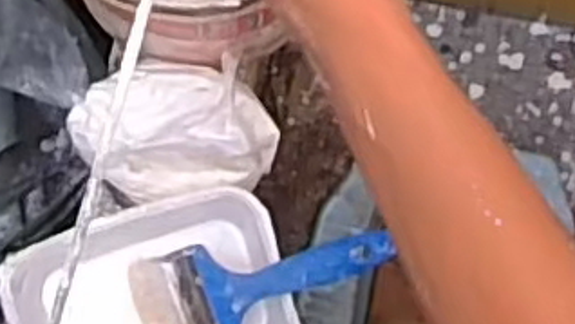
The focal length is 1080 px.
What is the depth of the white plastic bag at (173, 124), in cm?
68.6
